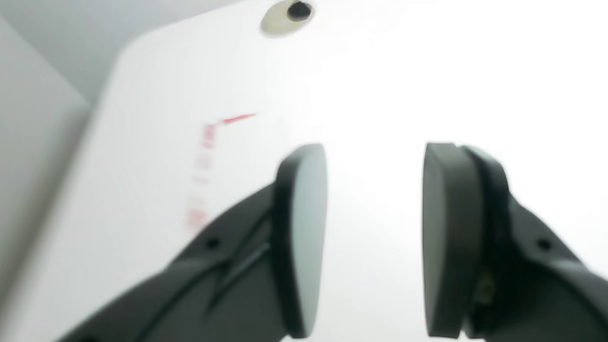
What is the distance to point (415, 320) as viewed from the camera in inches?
9.77

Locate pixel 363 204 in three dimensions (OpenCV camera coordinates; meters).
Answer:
(0.043, 0.024, 0.321)

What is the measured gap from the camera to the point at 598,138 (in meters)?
0.290

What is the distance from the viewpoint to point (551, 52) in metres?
0.361

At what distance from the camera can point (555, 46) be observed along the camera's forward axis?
0.364 meters

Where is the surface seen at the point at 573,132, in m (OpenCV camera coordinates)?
(0.194, -0.029, 0.300)

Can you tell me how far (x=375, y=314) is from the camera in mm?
259

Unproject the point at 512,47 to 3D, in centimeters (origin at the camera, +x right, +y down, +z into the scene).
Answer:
(18.4, -11.0, 38.0)

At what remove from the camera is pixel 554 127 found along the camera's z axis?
309mm

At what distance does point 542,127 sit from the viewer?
31.2cm

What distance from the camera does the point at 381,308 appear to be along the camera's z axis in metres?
0.261

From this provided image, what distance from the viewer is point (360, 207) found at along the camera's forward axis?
32.0 cm
